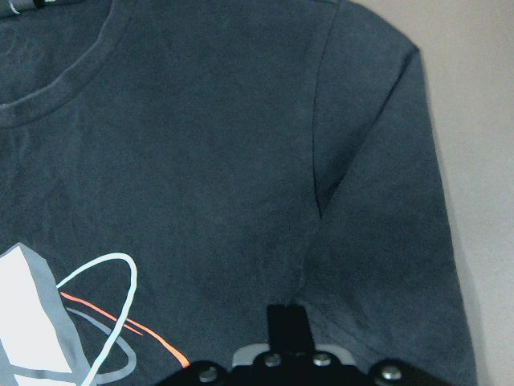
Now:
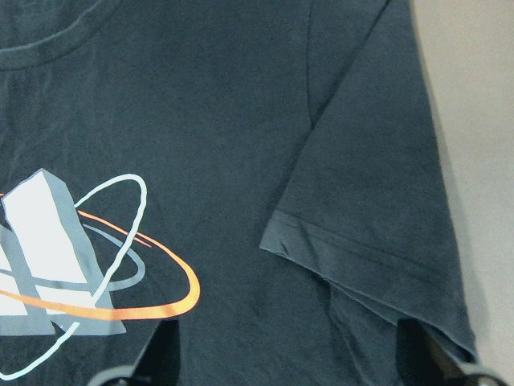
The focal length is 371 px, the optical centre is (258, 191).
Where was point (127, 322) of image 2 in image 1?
out of view
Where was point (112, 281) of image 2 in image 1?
[99, 372]
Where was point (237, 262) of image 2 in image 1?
hidden
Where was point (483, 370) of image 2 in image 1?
out of view
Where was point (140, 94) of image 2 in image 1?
[130, 163]
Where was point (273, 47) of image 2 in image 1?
[276, 117]
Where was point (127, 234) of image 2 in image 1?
[116, 320]
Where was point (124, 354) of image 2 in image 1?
out of view
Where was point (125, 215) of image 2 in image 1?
[114, 298]
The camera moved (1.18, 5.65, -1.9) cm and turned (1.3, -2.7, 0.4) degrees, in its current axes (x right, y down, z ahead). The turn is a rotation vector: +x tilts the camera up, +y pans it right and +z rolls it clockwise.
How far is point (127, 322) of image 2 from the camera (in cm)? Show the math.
Same point in image 1: out of view, so can't triangulate
Depth by eye ≈ 24.4 cm
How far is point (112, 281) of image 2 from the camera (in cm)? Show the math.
Same point in image 1: (99, 372)
Lens distortion: small
With the camera's turn undone = (99, 372) rotated by (-1.3, 2.7, -0.4) degrees = (119, 380)
Parallax in y = 380 - 281 = 99 px
Pixels from centre = 380 - 191 = 189 px
Depth = (focal length * move down - pixels from centre * move ahead) / parallax = (371 * 5.65 - 189 * (-1.9)) / 99 = (2096.15 - (-359.1)) / 99 = 2455.25 / 99 = 24.8 cm
